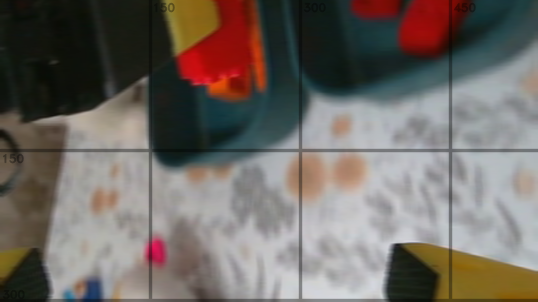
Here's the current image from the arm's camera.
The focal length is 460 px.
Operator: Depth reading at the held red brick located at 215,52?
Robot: 9.3 inches
